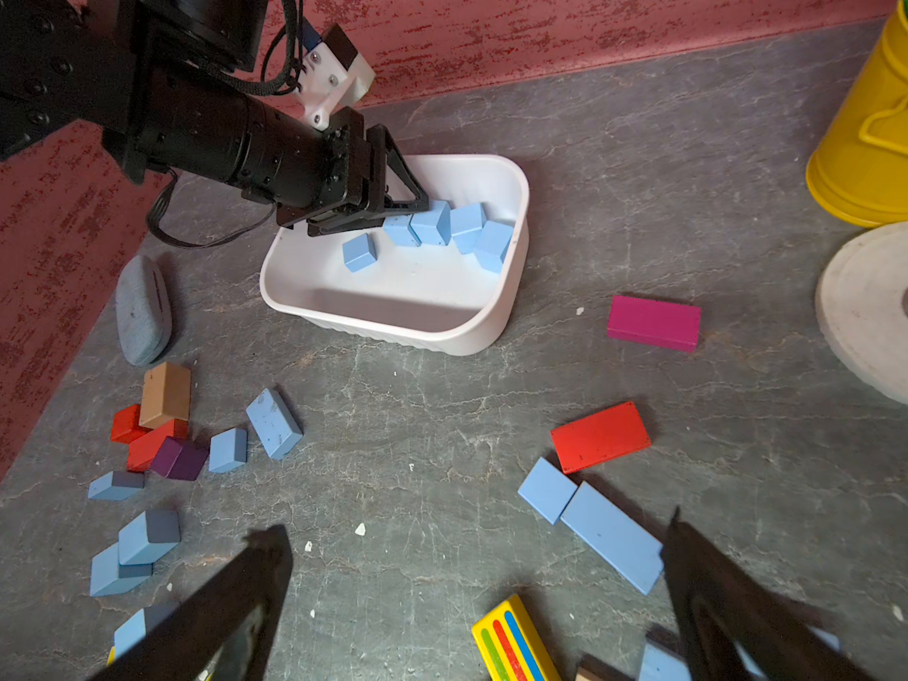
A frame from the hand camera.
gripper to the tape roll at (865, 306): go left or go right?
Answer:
right
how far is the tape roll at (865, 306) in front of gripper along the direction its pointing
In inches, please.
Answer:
6.6 inches
